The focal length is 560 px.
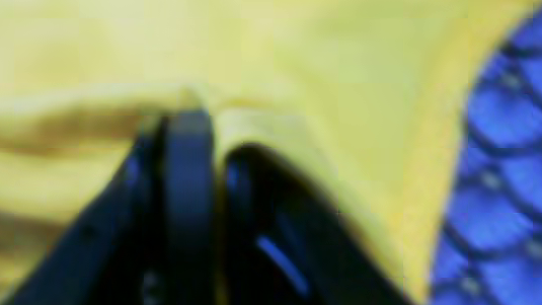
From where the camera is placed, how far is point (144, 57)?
0.755 feet

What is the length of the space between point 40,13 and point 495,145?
0.635 feet

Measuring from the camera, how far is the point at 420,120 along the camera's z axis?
0.732 feet

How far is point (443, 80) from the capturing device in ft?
0.744

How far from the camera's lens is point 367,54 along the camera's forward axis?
9.07 inches

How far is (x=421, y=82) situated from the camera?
22.7 centimetres

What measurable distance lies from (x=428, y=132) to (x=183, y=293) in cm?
15.3

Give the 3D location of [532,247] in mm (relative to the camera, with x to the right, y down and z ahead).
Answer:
(94, 35, 211)

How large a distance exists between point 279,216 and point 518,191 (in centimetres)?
15.7

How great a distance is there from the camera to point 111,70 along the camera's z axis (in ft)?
0.750

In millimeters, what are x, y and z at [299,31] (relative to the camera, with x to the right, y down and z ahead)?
(11, -49, 233)

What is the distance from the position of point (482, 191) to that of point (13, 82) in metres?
0.193

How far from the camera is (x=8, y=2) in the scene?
23.7 cm

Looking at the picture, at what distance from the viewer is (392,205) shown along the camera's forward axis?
215 millimetres

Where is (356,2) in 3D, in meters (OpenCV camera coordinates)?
(0.033, -0.060, 0.236)

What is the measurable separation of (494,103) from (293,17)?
85 mm

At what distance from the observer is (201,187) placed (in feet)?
0.303

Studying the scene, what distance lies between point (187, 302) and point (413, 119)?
152 millimetres
